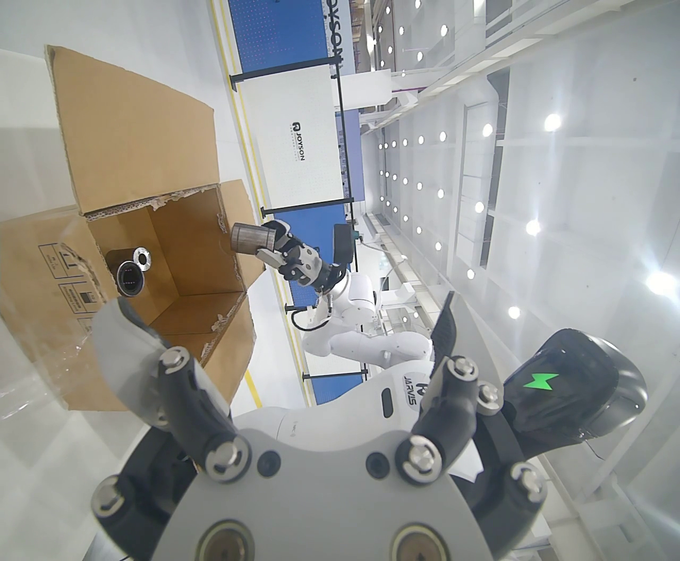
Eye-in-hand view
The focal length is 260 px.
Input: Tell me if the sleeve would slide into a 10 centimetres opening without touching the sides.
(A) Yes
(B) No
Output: (A) Yes
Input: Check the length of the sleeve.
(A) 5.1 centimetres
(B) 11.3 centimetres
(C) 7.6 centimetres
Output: (C) 7.6 centimetres
